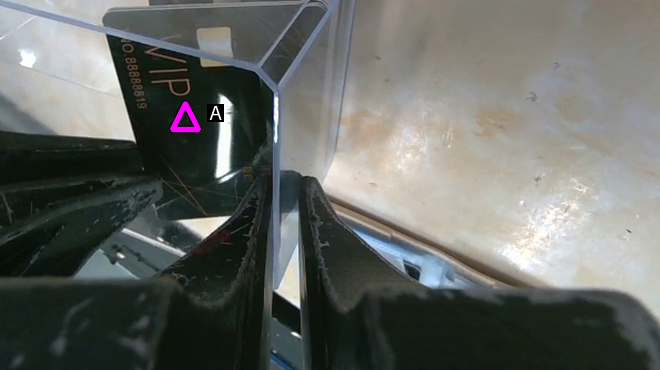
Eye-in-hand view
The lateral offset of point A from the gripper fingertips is 28mm to the left.
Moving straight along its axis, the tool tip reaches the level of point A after 6mm.
